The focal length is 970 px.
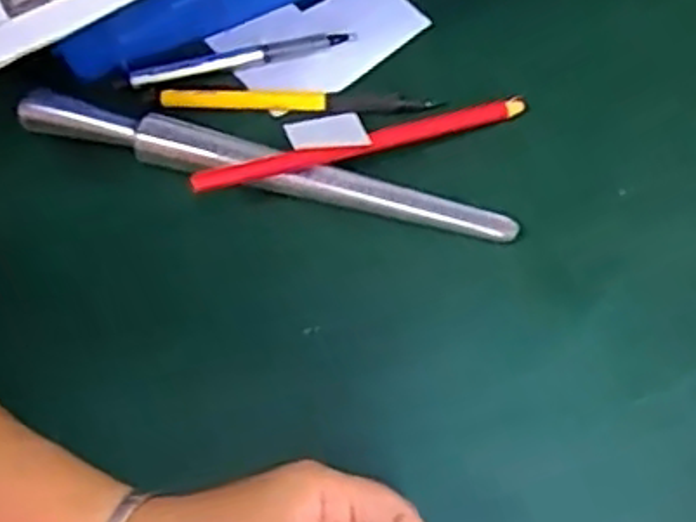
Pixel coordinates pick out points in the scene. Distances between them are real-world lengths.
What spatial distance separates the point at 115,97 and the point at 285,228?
11.5 centimetres

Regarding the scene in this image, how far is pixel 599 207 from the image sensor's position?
1.534 ft

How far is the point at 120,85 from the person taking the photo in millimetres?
508

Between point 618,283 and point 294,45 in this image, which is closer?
point 618,283

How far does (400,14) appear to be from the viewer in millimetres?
522

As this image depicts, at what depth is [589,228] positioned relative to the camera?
1.522ft

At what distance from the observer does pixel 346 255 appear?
1.503 ft

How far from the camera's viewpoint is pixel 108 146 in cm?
49.0

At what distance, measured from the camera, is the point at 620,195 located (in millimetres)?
469

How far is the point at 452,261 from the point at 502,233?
2.8 centimetres

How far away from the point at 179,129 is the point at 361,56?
10.8 cm

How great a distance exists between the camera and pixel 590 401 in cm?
42.7

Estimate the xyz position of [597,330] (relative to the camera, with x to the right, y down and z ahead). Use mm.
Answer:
(114, 32, 442)

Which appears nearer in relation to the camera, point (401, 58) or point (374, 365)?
point (374, 365)

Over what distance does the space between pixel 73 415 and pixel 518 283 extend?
8.29 inches

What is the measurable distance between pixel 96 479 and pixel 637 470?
223mm

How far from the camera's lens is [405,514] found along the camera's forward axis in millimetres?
358

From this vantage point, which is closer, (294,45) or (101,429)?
(101,429)

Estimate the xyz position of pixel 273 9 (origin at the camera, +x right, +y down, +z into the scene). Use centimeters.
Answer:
(-4.1, -13.8, 53.1)

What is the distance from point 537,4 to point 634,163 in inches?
3.97

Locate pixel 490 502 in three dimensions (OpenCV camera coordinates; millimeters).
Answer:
(60, 102, 411)
